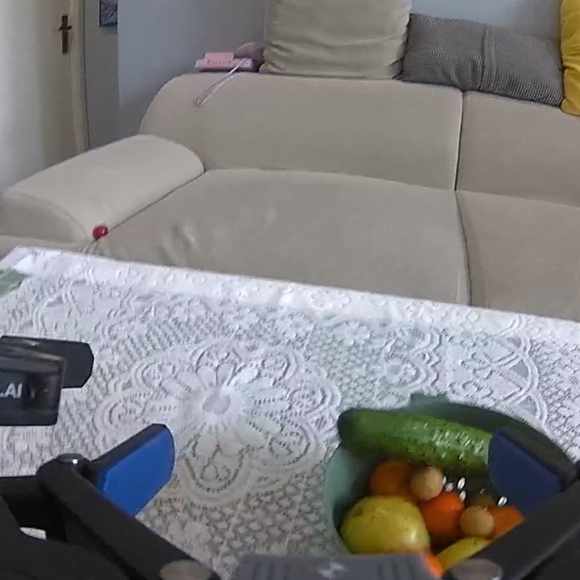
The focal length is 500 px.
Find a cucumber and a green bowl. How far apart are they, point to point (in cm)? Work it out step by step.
Cucumber: pixel (455, 447), depth ≈ 35.4 cm
Green bowl: pixel (348, 471), depth ≈ 36.5 cm
Offset across the image ≈ 8.2 cm
Depth offset = 36.5 − 35.4 = 1.1 cm
Distance = √(offset across the image² + depth offset²) = √(8.2² + 1.1²) = 8.3 cm
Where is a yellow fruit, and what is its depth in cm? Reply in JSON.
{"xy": [378, 525], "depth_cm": 31.5}
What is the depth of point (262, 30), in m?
1.437
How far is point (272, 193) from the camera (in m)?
1.108
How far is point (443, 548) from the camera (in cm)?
34.4
